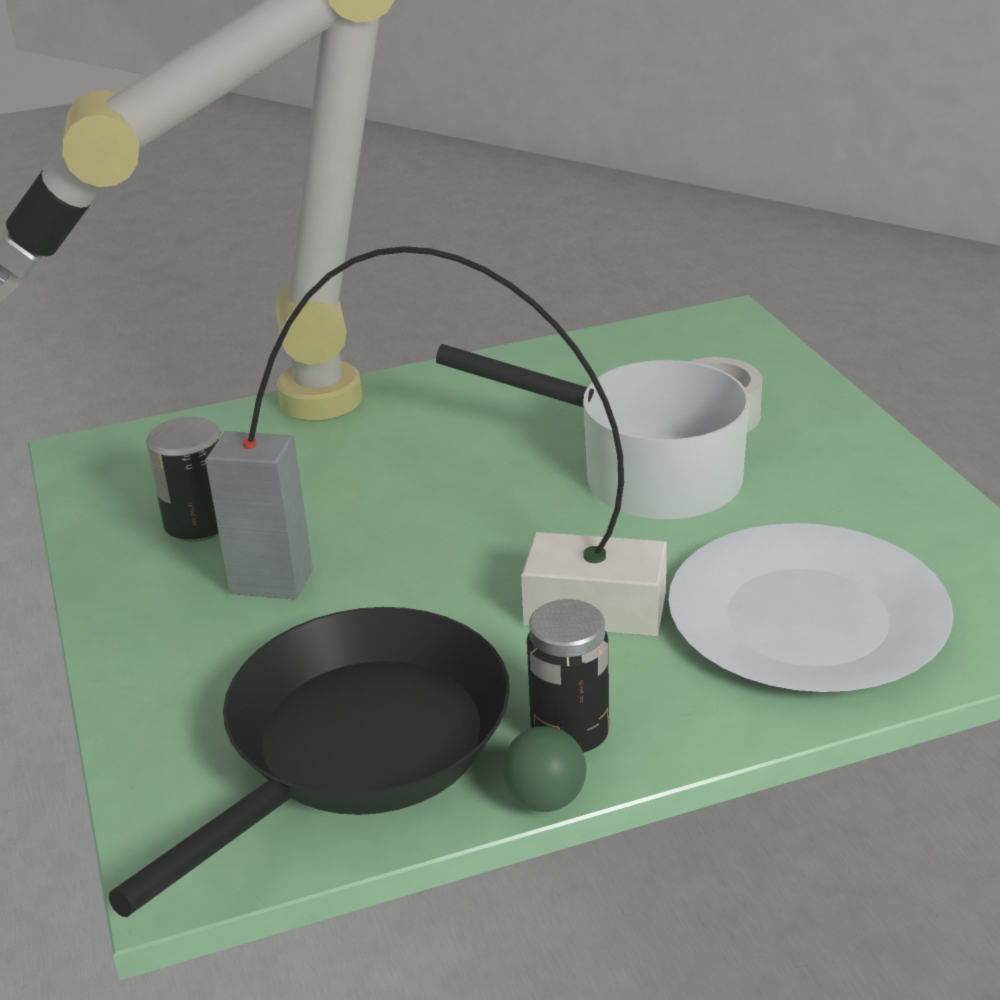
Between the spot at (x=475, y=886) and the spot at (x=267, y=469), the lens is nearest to the spot at (x=267, y=469).
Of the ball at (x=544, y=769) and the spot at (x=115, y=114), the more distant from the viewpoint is the spot at (x=115, y=114).
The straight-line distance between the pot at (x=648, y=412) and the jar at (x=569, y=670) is 1.7 feet.
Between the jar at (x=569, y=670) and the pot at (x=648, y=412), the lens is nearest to the jar.
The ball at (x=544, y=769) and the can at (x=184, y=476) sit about 1.8 feet from each other.
